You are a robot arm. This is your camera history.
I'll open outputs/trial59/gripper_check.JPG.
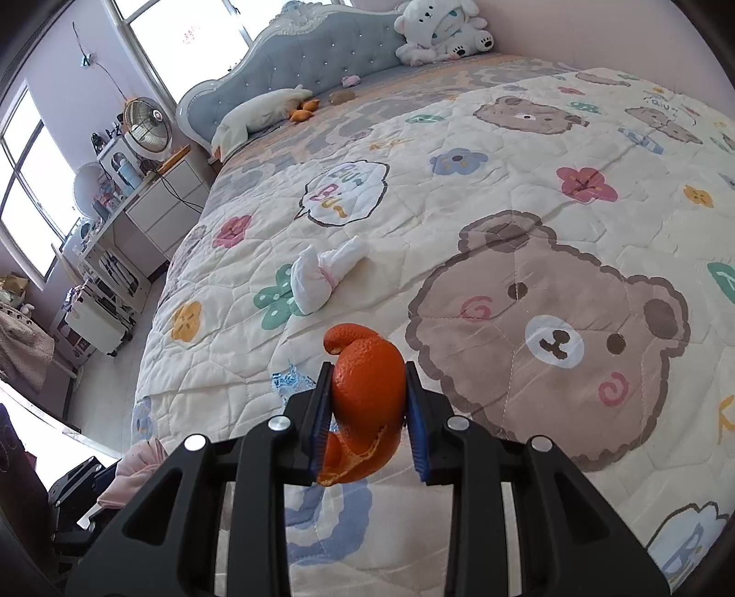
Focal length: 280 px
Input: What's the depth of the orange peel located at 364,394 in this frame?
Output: ~0.3 ft
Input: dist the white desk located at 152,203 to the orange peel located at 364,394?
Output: ~6.4 ft
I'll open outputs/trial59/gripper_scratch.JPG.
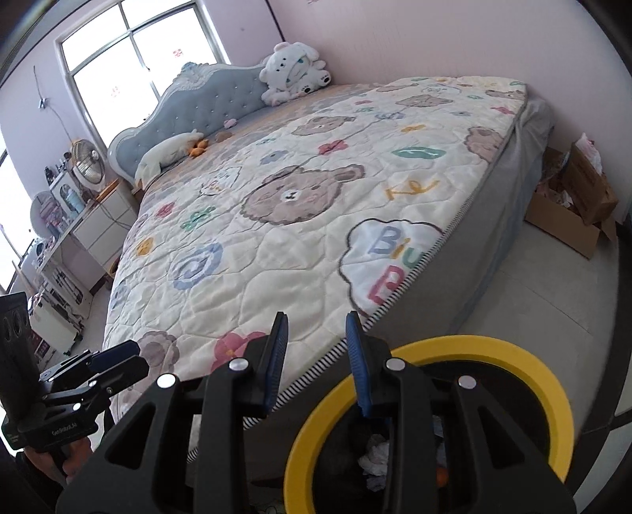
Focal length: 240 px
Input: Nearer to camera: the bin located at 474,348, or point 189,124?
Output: the bin located at 474,348
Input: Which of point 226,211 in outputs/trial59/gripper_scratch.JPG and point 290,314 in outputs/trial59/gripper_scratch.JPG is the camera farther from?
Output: point 226,211 in outputs/trial59/gripper_scratch.JPG
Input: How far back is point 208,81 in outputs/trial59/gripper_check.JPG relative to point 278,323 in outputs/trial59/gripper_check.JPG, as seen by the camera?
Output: ~3.1 ft
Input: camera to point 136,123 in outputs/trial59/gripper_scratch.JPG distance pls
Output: ~5.2 ft
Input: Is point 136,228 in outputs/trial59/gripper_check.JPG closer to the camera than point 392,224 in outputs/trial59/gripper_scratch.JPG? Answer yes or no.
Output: no
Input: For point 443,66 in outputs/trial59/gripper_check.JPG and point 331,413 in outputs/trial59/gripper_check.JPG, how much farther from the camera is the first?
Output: ~3.4 ft
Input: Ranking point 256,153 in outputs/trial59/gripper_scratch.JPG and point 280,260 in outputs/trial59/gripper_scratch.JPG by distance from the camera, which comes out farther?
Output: point 256,153 in outputs/trial59/gripper_scratch.JPG
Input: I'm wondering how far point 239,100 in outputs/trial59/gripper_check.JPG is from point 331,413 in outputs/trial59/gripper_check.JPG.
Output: ~6.5 ft
